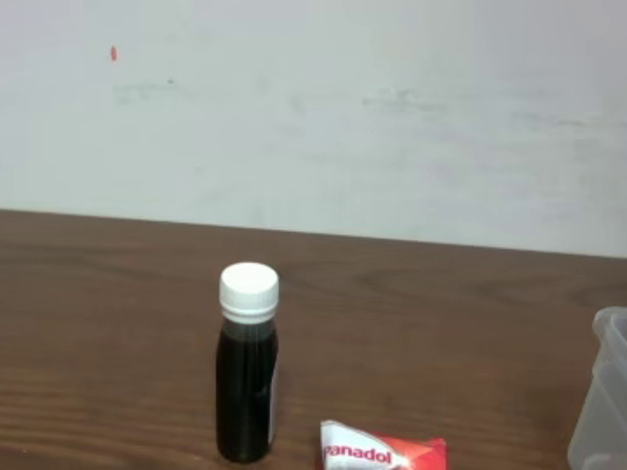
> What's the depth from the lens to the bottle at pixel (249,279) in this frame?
About 0.281 metres.
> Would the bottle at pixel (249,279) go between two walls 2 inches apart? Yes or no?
Yes.
